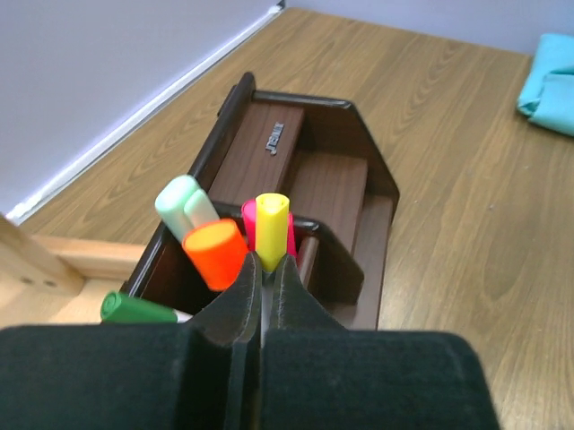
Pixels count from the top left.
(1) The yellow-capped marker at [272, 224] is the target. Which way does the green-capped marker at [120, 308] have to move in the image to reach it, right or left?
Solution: Right.
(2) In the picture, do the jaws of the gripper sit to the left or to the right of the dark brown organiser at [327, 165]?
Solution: Left.
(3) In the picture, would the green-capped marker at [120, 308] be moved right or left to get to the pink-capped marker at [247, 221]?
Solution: Right.
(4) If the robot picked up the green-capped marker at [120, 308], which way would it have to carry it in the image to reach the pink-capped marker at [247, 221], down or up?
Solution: Up.
